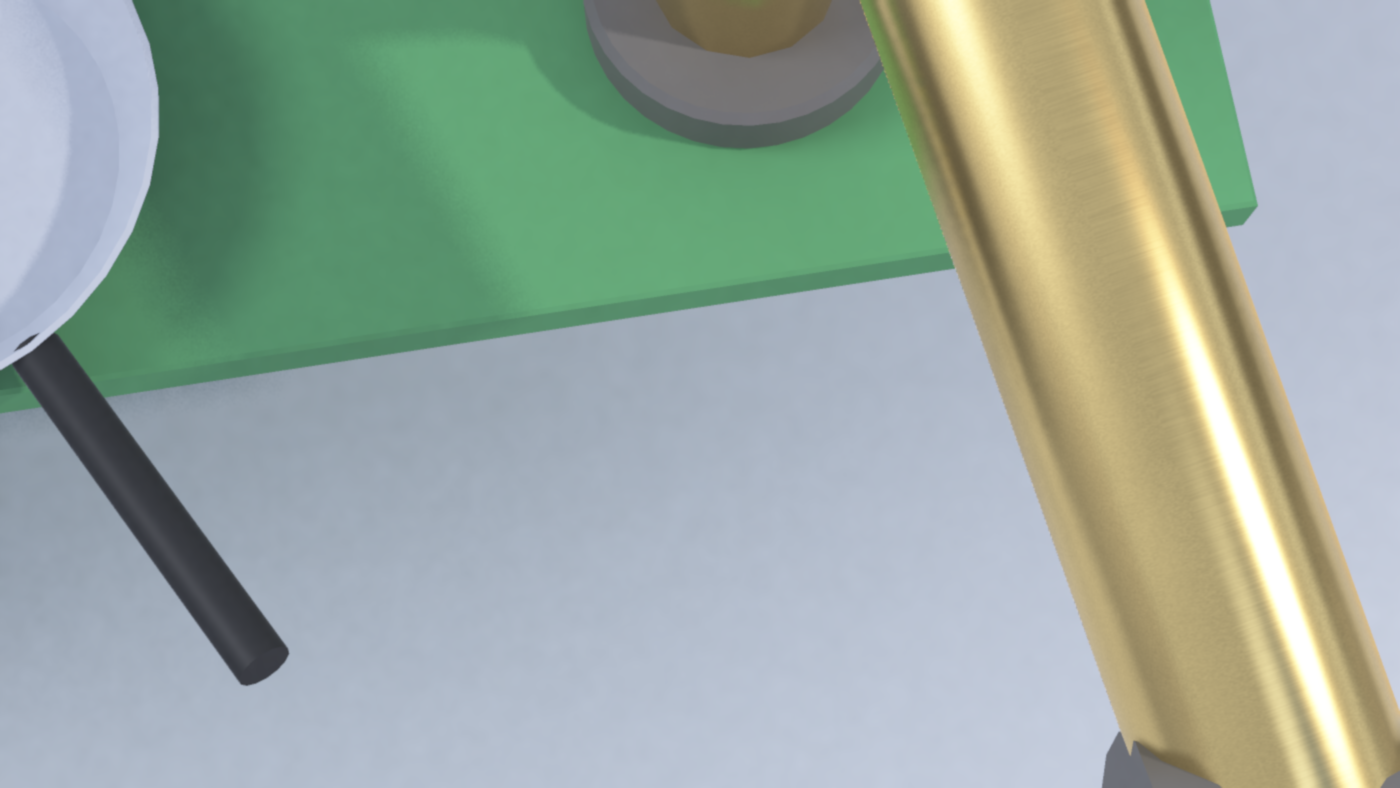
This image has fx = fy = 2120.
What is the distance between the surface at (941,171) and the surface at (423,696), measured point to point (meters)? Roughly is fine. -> Approximately 1.08 m.
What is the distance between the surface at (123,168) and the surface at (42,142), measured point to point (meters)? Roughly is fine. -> Approximately 0.04 m.
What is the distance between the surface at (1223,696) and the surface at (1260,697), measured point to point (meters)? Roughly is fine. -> Approximately 0.01 m.
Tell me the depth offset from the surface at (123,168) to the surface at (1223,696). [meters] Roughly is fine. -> Approximately -0.29 m.
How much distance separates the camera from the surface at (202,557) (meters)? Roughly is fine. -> Approximately 0.81 m.
